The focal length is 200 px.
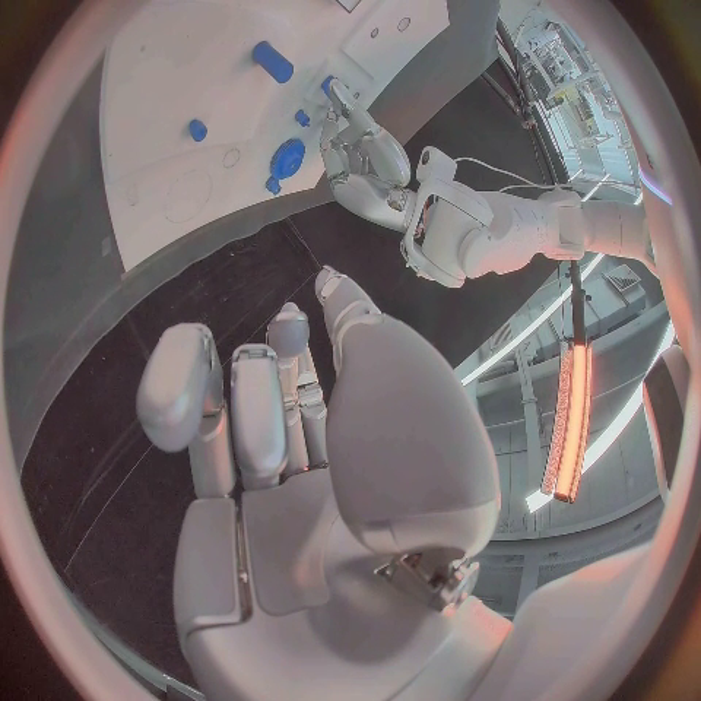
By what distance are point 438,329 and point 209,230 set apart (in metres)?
1.183

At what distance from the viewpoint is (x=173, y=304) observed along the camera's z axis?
0.583 m

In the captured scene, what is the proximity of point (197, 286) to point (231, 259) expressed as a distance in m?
0.183

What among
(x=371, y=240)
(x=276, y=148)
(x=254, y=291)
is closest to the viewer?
(x=276, y=148)

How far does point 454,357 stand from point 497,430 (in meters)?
2.006

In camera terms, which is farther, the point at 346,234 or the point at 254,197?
the point at 346,234

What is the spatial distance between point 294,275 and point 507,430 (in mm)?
3059

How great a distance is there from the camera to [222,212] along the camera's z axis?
0.769 feet

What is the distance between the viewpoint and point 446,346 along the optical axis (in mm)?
1159

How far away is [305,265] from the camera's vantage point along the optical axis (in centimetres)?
101.2

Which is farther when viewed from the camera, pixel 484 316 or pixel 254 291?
pixel 484 316

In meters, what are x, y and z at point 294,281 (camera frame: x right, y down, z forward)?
(-0.249, -0.277, 0.942)

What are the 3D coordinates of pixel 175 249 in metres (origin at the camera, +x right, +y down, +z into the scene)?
(-0.236, -0.114, 0.202)

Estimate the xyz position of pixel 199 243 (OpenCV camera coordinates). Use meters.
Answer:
(-0.226, -0.134, 0.241)

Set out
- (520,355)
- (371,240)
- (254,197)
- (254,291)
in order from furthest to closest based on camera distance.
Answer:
1. (520,355)
2. (371,240)
3. (254,291)
4. (254,197)

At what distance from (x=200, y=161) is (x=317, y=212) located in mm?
918

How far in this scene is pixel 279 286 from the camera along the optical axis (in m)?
0.882

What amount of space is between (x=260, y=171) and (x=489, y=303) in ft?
4.185

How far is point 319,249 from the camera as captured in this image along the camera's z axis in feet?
3.403

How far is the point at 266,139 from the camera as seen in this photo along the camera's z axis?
0.185 meters

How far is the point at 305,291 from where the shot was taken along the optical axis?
3.191 feet

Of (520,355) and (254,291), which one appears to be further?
(520,355)

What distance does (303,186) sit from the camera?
362 millimetres
